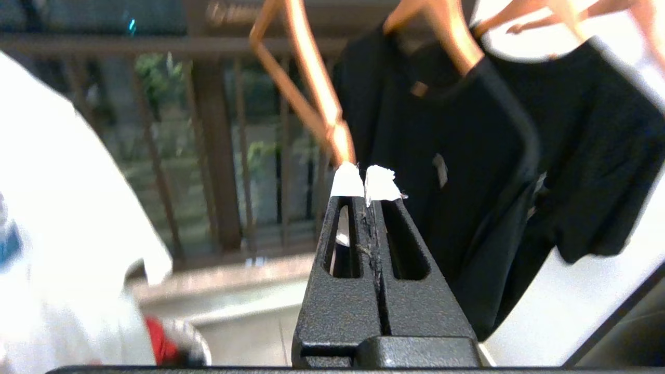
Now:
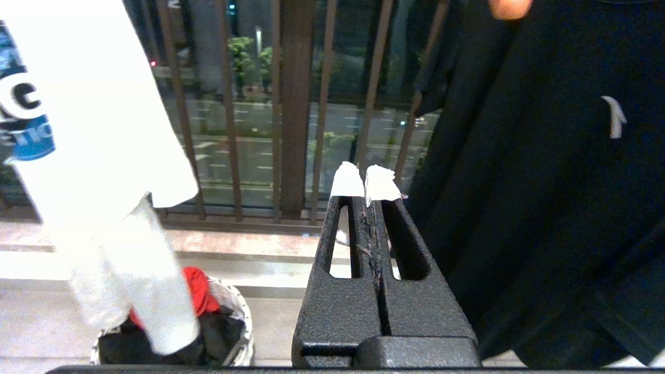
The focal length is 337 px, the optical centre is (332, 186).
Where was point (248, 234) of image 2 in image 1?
[192, 270]
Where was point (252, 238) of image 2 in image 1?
[197, 273]
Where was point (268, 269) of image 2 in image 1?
[218, 302]
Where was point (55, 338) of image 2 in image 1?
out of view
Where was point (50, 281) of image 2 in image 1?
out of view
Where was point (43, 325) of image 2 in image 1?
out of view
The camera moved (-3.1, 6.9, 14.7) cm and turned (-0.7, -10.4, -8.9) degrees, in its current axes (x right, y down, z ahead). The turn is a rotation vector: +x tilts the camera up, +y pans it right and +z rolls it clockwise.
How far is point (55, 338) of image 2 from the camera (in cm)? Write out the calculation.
Same point in image 1: out of view, so can't triangulate
Depth by eye ≈ 113.1 cm
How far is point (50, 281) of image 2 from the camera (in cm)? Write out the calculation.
Same point in image 1: out of view, so can't triangulate
Depth by eye ≈ 126.5 cm
